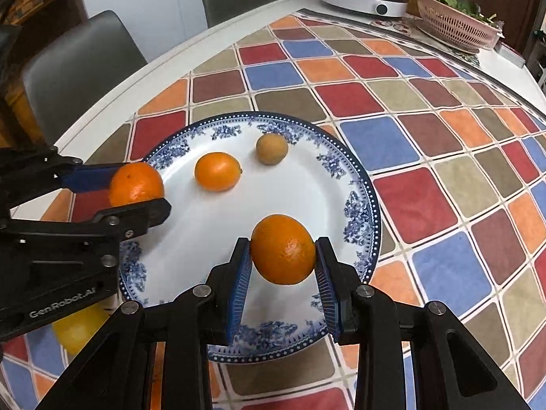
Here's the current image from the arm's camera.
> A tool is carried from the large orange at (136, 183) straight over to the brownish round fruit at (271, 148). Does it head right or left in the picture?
right
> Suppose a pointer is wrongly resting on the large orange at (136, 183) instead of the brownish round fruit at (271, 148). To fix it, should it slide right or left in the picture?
right
